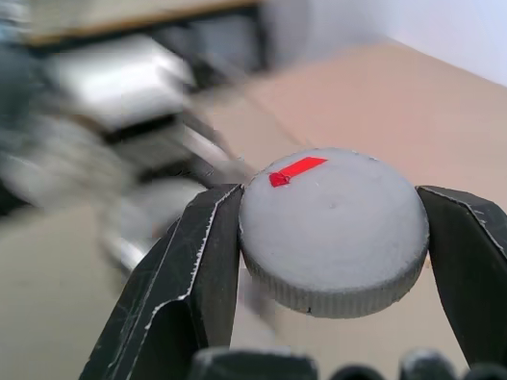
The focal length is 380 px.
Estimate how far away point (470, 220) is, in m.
0.075
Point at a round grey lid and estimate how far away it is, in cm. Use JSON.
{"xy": [334, 228], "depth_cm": 9.2}
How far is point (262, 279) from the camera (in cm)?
8.7
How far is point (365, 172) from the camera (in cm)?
10.6
